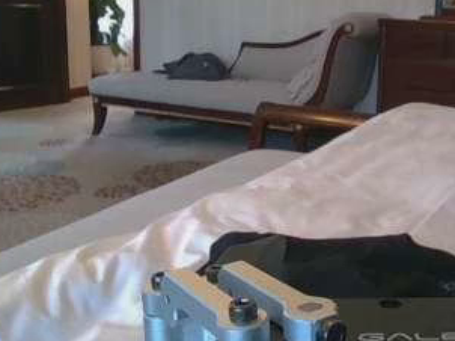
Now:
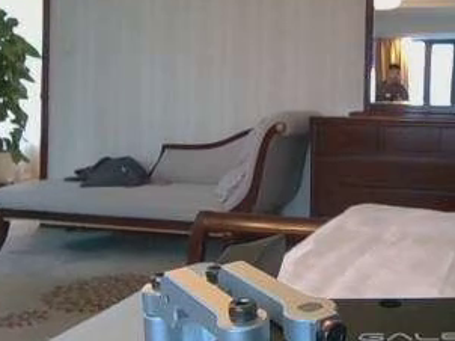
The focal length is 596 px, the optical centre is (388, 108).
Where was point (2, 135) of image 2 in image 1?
[102, 29]
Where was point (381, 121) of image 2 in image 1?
[450, 25]
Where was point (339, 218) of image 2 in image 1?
[387, 113]
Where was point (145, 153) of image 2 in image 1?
[225, 49]
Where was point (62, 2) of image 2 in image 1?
out of view
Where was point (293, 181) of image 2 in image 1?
[363, 82]
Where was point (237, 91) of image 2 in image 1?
out of view
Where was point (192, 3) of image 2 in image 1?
out of view
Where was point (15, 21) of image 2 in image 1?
out of view
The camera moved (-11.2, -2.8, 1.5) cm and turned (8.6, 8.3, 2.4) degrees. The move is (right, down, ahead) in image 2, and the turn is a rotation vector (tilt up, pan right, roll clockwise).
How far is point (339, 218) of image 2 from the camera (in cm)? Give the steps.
Same point in image 1: (387, 113)
Lens distortion: small
Corrected for the turn = (387, 113) rotated by (-8.6, -8.3, -2.4) degrees = (301, 206)
Parallax in x = 301 - 339 = -38 px
Pixels from centre = 301 - 388 = -87 px
Depth = (focal length * move right - pixels from centre * move ahead) / parallax = (596 * (-11.2) - (-87) * 1.5) / (-38) = (-6675.2 - (-130.5)) / (-38) = -6544.7 / (-38) = 172.2 cm
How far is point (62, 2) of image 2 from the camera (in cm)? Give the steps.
Same point in image 1: out of view, so can't triangulate
Depth: about 396.5 cm
